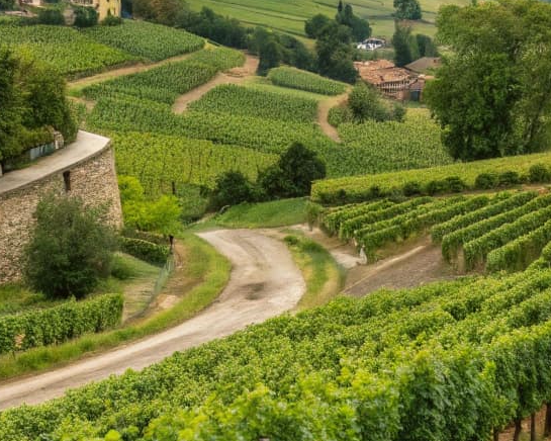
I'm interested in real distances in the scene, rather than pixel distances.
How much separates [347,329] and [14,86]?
25638 millimetres

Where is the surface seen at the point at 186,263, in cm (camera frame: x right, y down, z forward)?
(-369, 176, 4291)

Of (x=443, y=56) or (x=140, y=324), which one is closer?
(x=140, y=324)

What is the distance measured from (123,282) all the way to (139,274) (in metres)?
1.75

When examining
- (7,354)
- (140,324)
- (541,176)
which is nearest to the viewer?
(7,354)

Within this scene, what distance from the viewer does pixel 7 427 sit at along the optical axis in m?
16.0

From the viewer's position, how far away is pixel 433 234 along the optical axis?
40.1 meters

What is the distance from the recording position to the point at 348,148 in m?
78.0

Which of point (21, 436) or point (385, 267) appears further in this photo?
point (385, 267)

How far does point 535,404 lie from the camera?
16.9 meters

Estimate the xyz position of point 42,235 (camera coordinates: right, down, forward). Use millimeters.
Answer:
(-7802, 473, 34616)

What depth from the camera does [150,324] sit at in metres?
32.2

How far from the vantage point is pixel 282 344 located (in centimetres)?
2161

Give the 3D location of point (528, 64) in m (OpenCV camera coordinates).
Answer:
(15.22, -9.40, 61.17)

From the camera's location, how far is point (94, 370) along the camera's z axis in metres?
26.4

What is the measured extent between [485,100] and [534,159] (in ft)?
29.0

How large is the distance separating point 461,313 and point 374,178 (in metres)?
31.5

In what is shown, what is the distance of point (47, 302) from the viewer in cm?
3448

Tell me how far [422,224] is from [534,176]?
10315 millimetres

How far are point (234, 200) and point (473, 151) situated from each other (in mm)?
15026

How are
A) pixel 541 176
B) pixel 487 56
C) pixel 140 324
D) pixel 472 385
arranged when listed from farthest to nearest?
1. pixel 487 56
2. pixel 541 176
3. pixel 140 324
4. pixel 472 385

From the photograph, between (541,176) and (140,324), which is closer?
(140,324)

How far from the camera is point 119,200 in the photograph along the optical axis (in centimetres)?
5136
